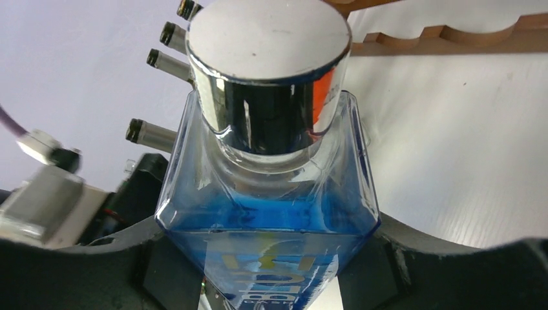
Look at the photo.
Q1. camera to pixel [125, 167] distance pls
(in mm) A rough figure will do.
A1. 884

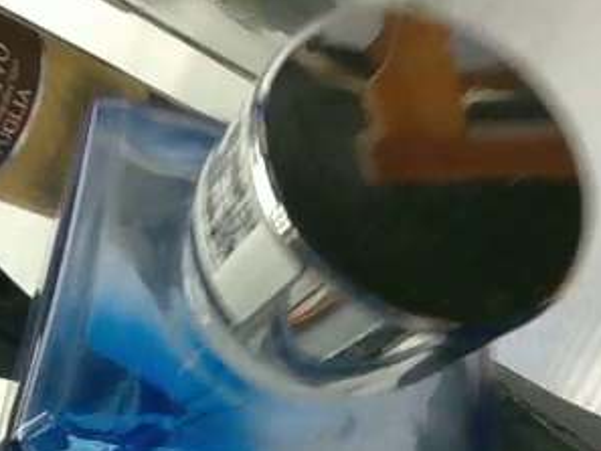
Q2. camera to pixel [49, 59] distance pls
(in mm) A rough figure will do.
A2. 336

